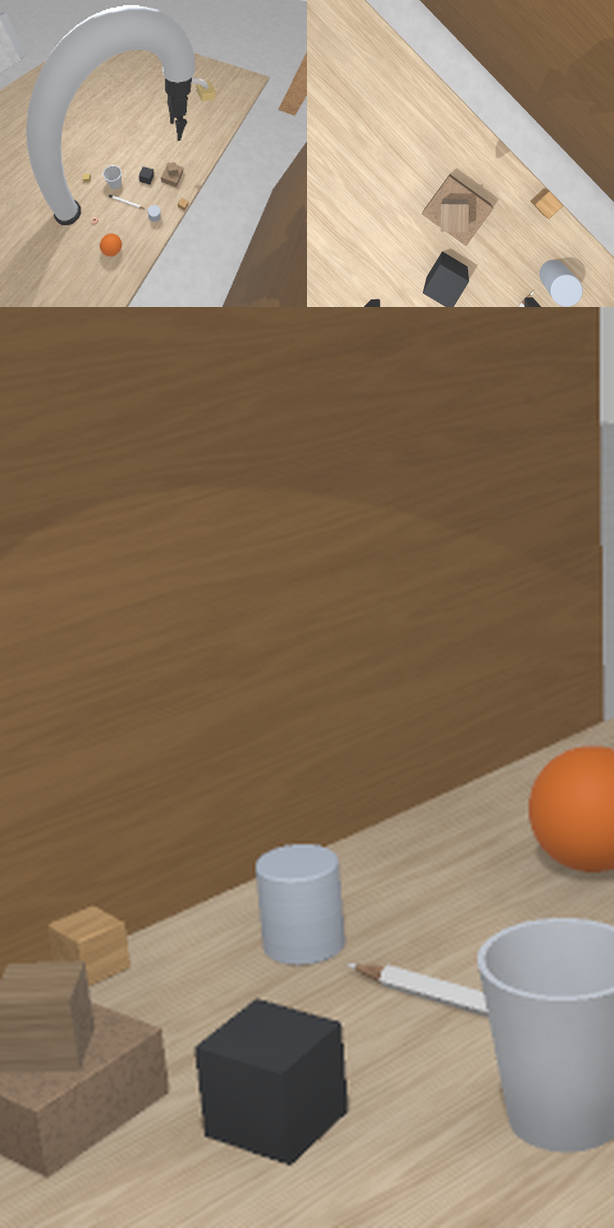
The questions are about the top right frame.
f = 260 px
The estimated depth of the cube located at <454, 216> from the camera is 31 centimetres.
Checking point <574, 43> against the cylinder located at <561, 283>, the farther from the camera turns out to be point <574, 43>.
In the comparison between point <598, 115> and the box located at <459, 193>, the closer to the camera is the box located at <459, 193>.
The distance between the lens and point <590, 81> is 68 centimetres.
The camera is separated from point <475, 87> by 126 centimetres.
